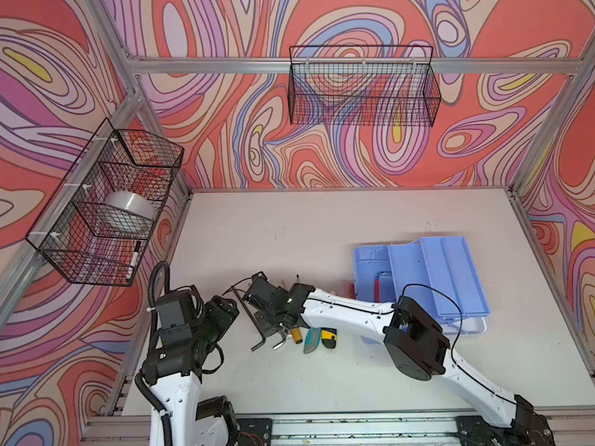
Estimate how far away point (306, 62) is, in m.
0.894
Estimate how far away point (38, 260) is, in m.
0.615
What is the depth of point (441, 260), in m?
0.914
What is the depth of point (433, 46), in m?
0.911
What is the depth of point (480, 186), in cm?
129.1
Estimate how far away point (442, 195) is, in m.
1.266
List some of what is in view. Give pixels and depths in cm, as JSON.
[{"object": "aluminium mounting rail", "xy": [104, 437], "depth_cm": 75.9}, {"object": "grey duct tape roll", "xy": [134, 202], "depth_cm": 75.3}]
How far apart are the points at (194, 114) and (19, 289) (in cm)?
65.1
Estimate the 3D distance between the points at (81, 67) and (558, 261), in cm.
135.5
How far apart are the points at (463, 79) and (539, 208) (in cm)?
50.9
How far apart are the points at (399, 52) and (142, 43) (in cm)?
67.1
